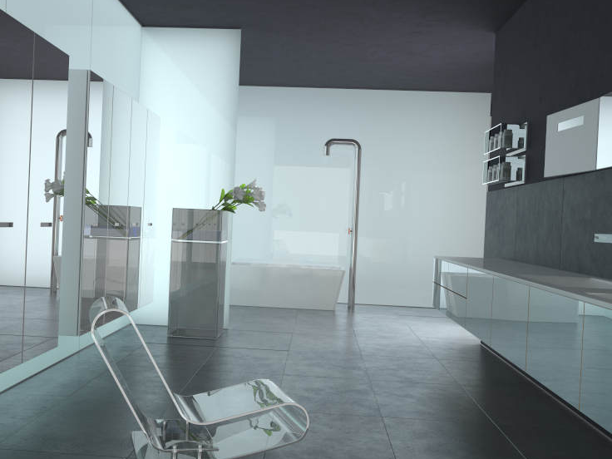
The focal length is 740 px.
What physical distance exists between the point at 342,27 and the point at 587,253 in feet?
15.1

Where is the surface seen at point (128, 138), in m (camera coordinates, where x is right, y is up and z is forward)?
(-1.78, 0.91, 7.30)

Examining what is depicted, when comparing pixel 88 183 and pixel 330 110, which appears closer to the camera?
pixel 88 183

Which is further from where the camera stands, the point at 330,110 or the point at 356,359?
the point at 330,110

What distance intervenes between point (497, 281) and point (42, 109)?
344 centimetres

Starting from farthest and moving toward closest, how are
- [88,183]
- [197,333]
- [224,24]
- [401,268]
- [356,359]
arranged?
[401,268]
[224,24]
[197,333]
[356,359]
[88,183]

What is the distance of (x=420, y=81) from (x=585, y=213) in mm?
6835

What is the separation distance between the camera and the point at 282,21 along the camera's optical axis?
29.0 ft

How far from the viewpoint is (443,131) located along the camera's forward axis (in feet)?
42.6

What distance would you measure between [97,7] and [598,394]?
19.8 ft

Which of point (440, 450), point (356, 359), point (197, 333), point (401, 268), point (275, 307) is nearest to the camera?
point (440, 450)

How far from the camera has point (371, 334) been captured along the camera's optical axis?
9456 millimetres

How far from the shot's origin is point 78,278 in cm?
602

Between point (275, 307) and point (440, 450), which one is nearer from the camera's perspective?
point (440, 450)

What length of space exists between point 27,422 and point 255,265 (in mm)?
7362

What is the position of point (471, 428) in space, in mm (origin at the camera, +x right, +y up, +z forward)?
(1153, -1390, 5219)

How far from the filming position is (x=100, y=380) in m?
6.04

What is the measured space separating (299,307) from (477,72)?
15.0ft

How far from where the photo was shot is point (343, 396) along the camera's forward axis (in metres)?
5.97

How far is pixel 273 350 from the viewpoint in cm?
793

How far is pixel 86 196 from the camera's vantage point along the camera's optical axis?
19.8ft

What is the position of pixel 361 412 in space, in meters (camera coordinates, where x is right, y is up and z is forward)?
(0.41, -1.35, 5.47)

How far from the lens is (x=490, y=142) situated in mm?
8183
